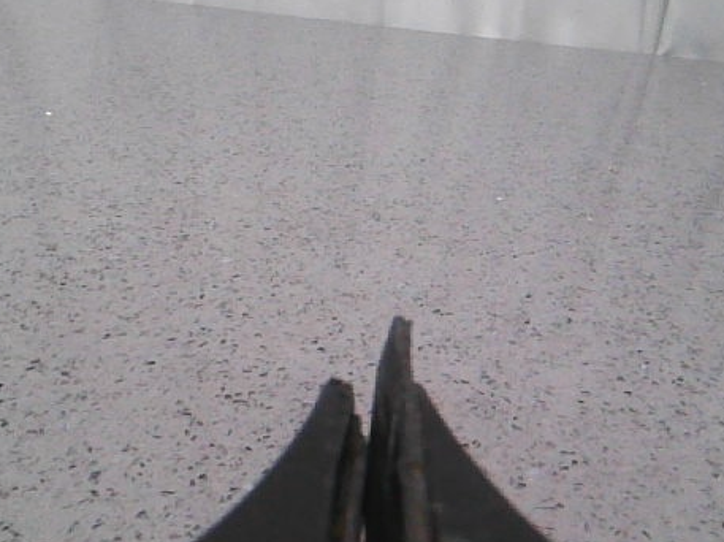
The nearer to the camera, of the surface at 545,484 and the surface at 531,262, is the surface at 545,484.
The nearer to the camera, of the surface at 461,303 and the surface at 322,519, is the surface at 322,519.
The nearer to the camera, of the surface at 593,414 and the surface at 721,271, is the surface at 593,414.
In this image, the depth of the surface at 596,512 is roughly 20.4 centimetres.
The surface at 545,484 and the surface at 721,271 are 17.0 centimetres apart.
Straight-line distance, the surface at 531,262 to the surface at 596,512: 14.1 centimetres.
